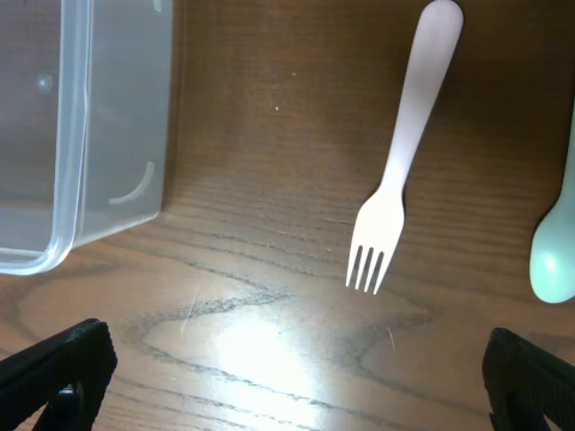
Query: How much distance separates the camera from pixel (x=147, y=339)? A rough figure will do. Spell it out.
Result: Twenty-five centimetres
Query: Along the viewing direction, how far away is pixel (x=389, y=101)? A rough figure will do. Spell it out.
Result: Twenty-one centimetres
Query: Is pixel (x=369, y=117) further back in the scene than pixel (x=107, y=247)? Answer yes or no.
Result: No
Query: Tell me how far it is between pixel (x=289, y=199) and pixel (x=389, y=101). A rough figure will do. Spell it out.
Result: Eight centimetres
